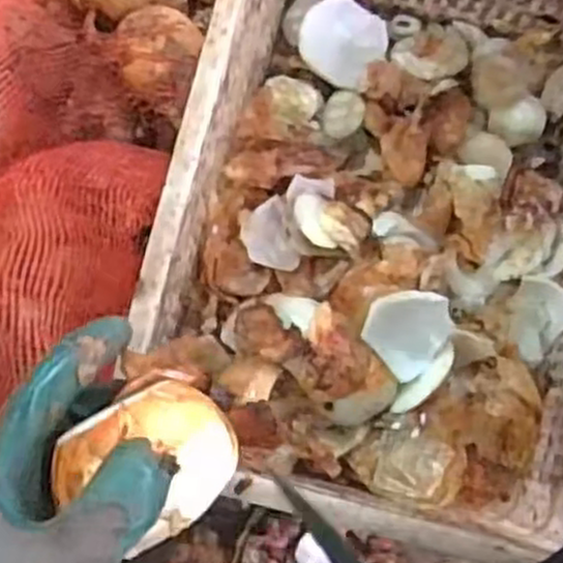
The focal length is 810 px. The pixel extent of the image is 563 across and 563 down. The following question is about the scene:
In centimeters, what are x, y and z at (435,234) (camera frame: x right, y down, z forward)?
(13.9, -4.2, 73.5)

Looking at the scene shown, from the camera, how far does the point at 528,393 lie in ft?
2.256

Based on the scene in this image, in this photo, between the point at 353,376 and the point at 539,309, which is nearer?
the point at 353,376

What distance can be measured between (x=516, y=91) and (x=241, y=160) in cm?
30.1

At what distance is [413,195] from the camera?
80.2 cm

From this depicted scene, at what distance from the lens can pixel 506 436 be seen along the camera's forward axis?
26.68 inches

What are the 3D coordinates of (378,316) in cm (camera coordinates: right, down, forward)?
(7.7, 2.8, 63.9)

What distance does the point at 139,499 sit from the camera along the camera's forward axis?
0.306 metres

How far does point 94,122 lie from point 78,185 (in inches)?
4.68

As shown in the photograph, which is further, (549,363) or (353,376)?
(549,363)

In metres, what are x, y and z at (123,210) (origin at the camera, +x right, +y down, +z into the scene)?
(-0.126, -0.056, 0.645)

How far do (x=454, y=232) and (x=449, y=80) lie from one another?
0.543ft

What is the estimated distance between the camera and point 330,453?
0.655 metres

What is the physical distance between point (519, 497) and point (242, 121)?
415 millimetres

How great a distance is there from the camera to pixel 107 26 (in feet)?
2.436

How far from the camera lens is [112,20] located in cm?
74.6

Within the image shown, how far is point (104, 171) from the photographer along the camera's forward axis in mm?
662

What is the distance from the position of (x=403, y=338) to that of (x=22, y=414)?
14.55 inches

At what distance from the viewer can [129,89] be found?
746mm

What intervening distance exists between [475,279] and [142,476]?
0.498m
